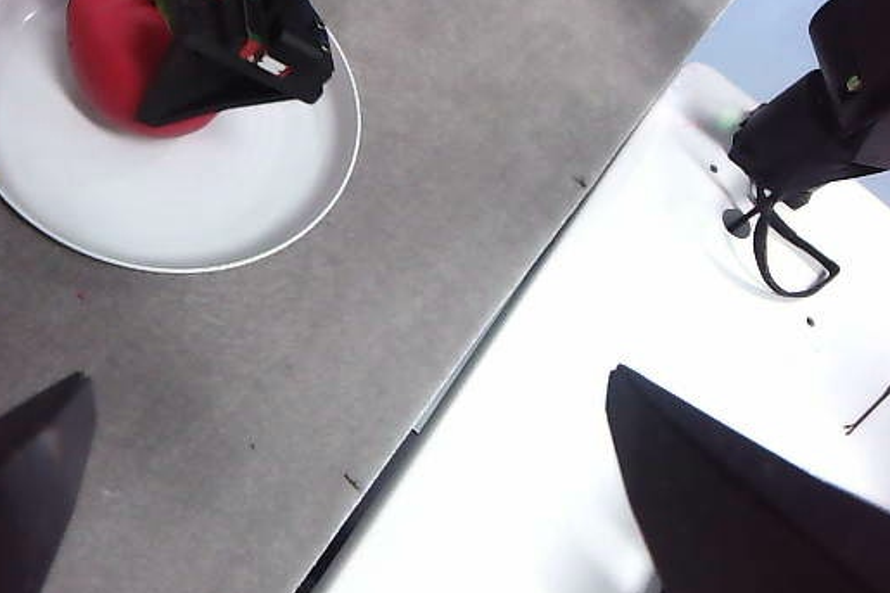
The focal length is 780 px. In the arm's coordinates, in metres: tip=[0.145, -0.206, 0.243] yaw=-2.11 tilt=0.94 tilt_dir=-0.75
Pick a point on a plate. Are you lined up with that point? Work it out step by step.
Plate: at (170, 192)
Going straight down, the gripper lands at: (199, 567)
Error right in the picture ≈ -0.032 m
Error up in the picture ≈ 0.157 m
Picture right, in the arm's axes = (cos(yaw), sin(yaw)) = (cos(-2.11), sin(-2.11)) = (-0.513, -0.858)
Picture up, in the arm's axes = (-sin(yaw), cos(yaw)) = (0.858, -0.513)
Move = error right × picture right + error up × picture up = -0.032 × (-0.513, -0.858) + 0.157 × (0.858, -0.513) = (0.151, -0.053) m
Goal = tip + move = (0.145, -0.206) + (0.151, -0.053) = (0.296, -0.259) m
Distance to move = √(0.151² + (-0.053)²) = 0.160 m
Lined up (within 0.02 m)? 0.160 ≥ 0.02, so no
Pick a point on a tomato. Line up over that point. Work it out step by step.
Tomato: at (116, 47)
Going straight down, the gripper lands at: (199, 567)
Error right in the picture ≈ -0.062 m
Error up in the picture ≈ 0.187 m
Picture right, in the arm's axes = (cos(yaw), sin(yaw)) = (cos(-2.11), sin(-2.11)) = (-0.513, -0.858)
Picture up, in the arm's axes = (-sin(yaw), cos(yaw)) = (0.858, -0.513)
Move = error right × picture right + error up × picture up = -0.062 × (-0.513, -0.858) + 0.187 × (0.858, -0.513) = (0.192, -0.043) m
Goal = tip + move = (0.145, -0.206) + (0.192, -0.043) = (0.337, -0.249) m
Distance to move = √(0.192² + (-0.043)²) = 0.197 m
Lined up to begin with (within 0.02 m)? 0.197 ≥ 0.02, so no
